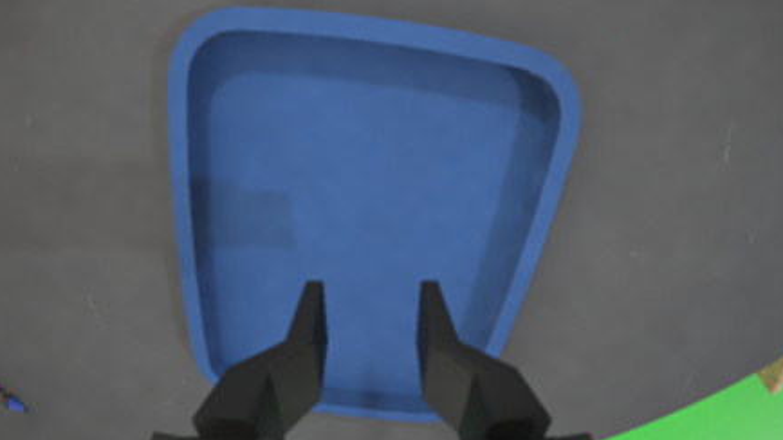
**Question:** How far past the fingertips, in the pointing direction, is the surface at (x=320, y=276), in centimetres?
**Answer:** 5.0 centimetres

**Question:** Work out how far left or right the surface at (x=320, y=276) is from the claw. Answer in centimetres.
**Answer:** 2.1 centimetres to the left

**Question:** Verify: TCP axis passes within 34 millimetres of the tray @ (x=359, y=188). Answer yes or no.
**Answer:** Yes

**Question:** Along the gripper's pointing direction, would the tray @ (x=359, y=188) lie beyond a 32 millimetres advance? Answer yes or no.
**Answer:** Yes

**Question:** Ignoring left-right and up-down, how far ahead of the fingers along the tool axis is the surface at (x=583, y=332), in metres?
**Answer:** 0.049 metres

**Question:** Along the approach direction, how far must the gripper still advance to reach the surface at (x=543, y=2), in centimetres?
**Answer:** 5.3 centimetres

